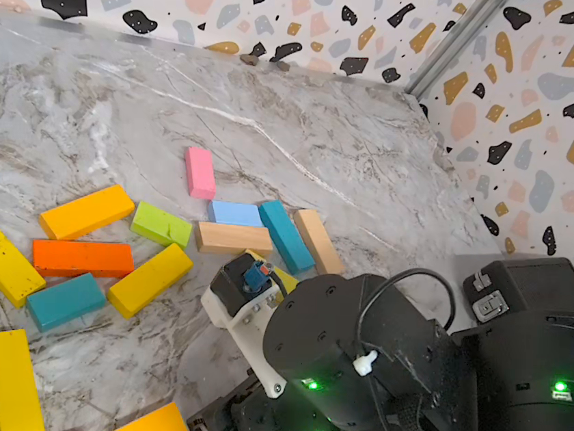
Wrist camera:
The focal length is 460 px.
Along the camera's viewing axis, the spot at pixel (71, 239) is 41.3 centimetres out.
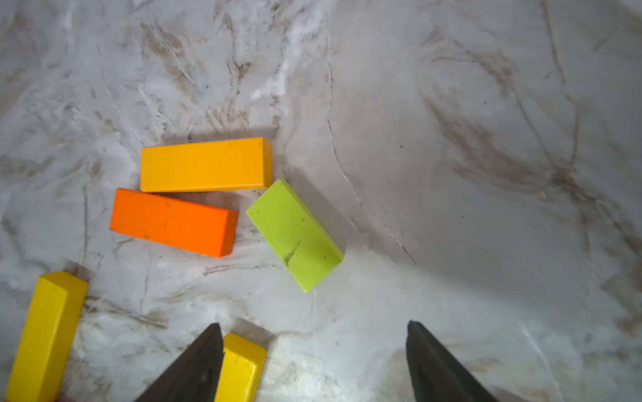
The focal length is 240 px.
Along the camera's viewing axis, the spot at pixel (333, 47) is 15.8 centimetres out.
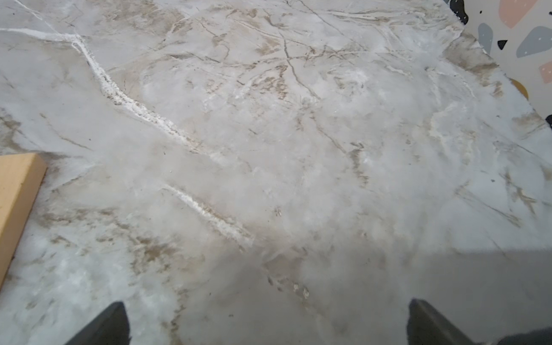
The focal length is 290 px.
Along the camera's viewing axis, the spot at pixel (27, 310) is 14.4 centimetres out.
